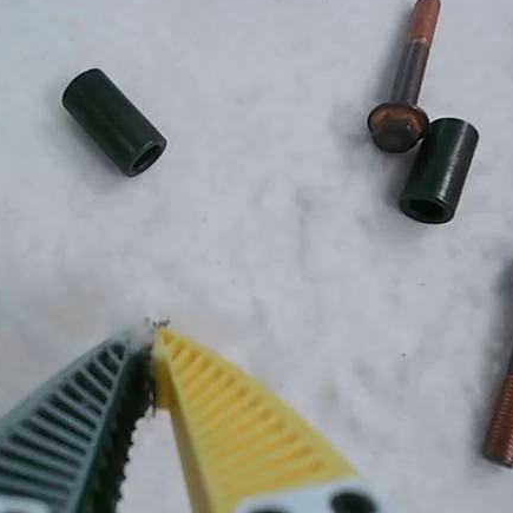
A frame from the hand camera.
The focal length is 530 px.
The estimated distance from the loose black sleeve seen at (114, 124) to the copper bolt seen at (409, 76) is 11 centimetres.
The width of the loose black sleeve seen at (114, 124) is 2 centimetres.
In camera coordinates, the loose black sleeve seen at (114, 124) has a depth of 17 centimetres.
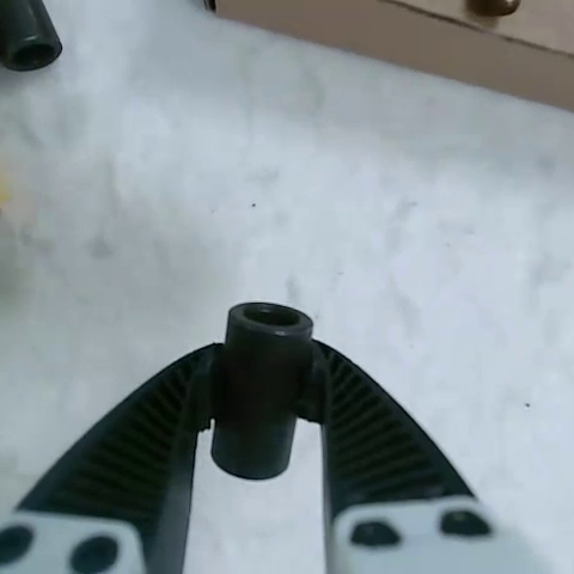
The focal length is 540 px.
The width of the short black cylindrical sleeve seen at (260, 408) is 2 centimetres.
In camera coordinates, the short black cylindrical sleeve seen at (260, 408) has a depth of 12 centimetres.
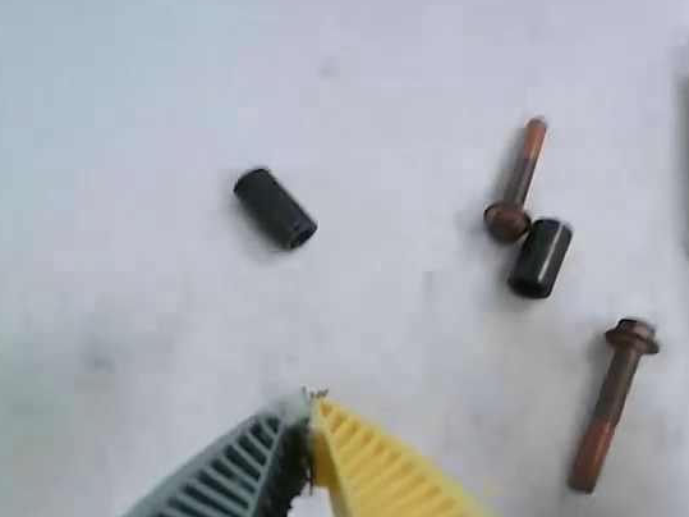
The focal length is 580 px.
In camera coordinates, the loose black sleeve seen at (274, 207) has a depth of 23 centimetres.
